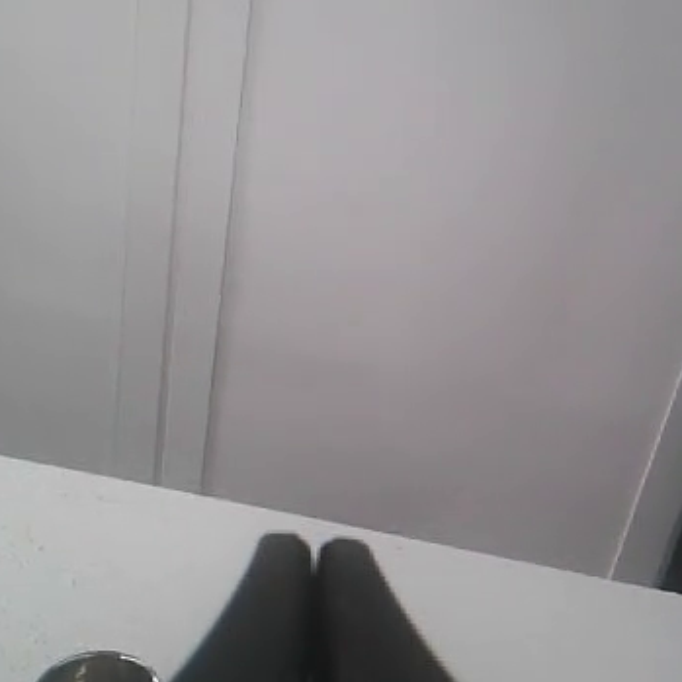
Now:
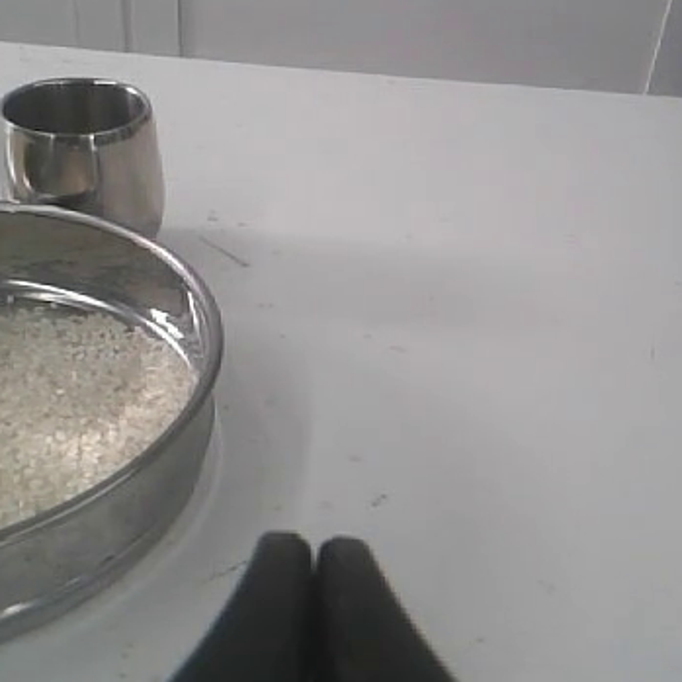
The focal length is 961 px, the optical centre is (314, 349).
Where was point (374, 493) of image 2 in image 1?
out of view
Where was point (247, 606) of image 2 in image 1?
on the gripper
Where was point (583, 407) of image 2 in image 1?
out of view
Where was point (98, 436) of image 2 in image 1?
out of view
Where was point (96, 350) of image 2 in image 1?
out of view
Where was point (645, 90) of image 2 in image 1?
[643, 497]
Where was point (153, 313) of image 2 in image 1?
out of view
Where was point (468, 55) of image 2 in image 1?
[476, 446]
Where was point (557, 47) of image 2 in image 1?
[561, 450]
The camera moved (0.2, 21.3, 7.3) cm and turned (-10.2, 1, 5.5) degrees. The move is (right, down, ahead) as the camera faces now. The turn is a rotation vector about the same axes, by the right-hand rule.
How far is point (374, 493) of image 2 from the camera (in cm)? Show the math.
Same point in image 1: out of view, so can't triangulate
Depth ≈ 36.1 cm
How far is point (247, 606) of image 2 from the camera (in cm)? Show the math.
Same point in image 1: it moves with the camera, so can't triangulate
Depth ≈ 9.4 cm
